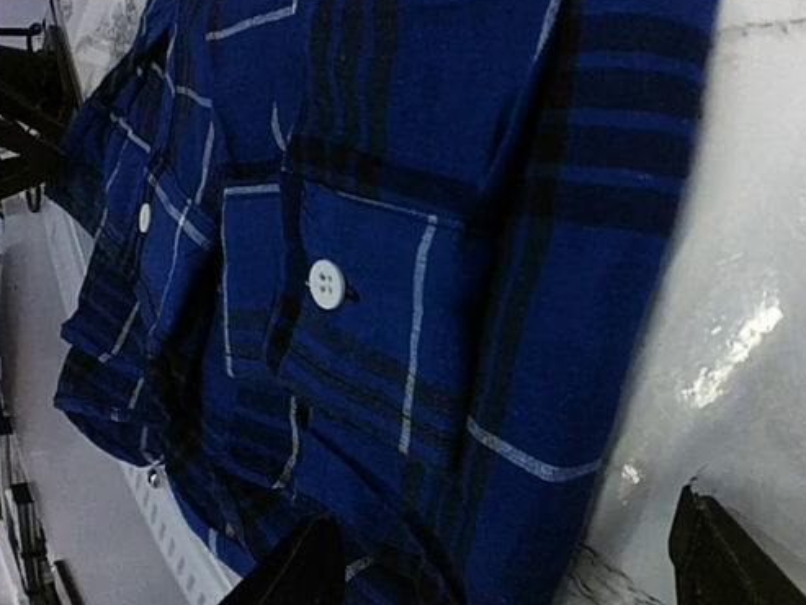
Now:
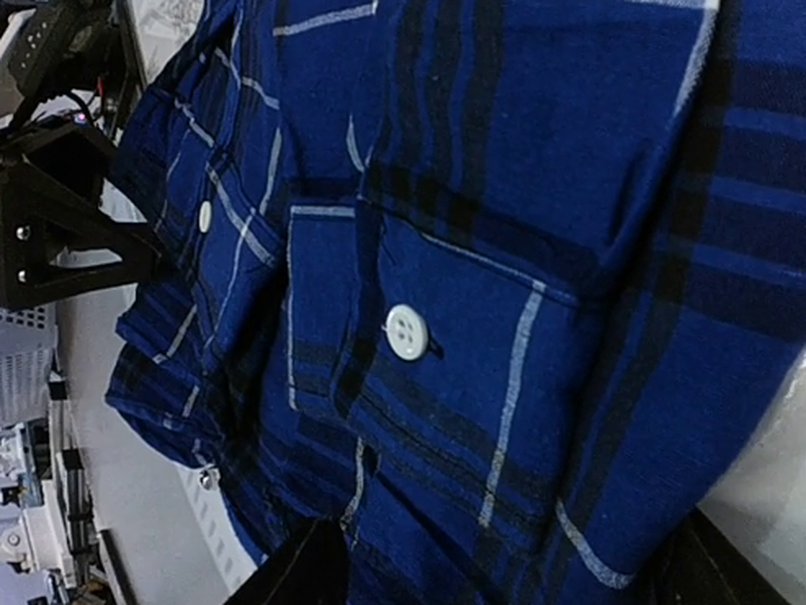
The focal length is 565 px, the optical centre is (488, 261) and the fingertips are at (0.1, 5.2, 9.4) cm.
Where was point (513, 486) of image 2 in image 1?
[425, 405]
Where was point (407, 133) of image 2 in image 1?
[322, 108]
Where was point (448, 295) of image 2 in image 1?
[360, 241]
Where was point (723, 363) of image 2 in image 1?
[596, 261]
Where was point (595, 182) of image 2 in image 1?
[475, 127]
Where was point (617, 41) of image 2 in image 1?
[488, 13]
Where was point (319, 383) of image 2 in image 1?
[253, 347]
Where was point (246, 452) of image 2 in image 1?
[190, 437]
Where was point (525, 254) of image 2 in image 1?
[421, 195]
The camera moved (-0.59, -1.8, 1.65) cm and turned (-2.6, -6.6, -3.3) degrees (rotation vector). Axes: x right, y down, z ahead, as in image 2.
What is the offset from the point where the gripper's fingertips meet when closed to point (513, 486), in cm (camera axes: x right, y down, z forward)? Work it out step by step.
Match in image 1: (425, 405)
Lens distortion: small
Without the rotation = (425, 405) rotated by (2.6, 6.6, 3.3) degrees = (483, 375)
Shift in y = 375 - 486 = -111 px
Pixels from centre = 375 - 261 = 114 px
Depth = (focal length * move down - pixels from centre * move ahead) / shift = (565 * (-1.8) - 114 * 1.65) / (-111) = (-1017 - 188.1) / (-111) = -1205.1 / (-111) = 10.9 cm
Right of the camera ~ 0.5 cm
Down from the camera ~ 4.6 cm
Offset = (right, down, depth) - fingertips = (0.5, 4.6, 10.9) - (0.1, 5.2, 9.4) = (0.4, -0.6, 1.5) cm
Is that point where the fingertips would close? no
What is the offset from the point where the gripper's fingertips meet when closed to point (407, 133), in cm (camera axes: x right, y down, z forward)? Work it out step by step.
Match in image 1: (322, 108)
Lens distortion: too large to triangulate
Depth by eye ~ 11.2 cm
Right of the camera = (x - centre x) * depth / focal length = (407 - 488) * 11.2 / 565 = -1.6 cm
Down from the camera = (y - centre y) * depth / focal length = (133 - 261) * 11.2 / 565 = -2.5 cm
Offset = (right, down, depth) - fingertips = (-1.6, -2.5, 11.2) - (0.1, 5.2, 9.4) = (-1.7, -7.7, 1.8) cm
Is that point where the fingertips would close? no
